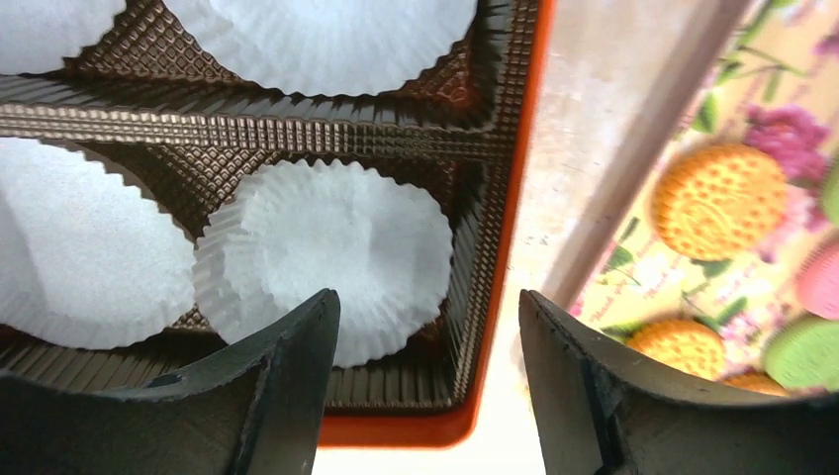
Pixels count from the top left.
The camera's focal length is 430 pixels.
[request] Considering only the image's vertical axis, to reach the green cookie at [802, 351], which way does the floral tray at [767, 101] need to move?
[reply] Down
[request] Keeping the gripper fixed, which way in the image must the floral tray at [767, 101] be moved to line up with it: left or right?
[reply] Left
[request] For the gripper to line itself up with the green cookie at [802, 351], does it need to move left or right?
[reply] Right
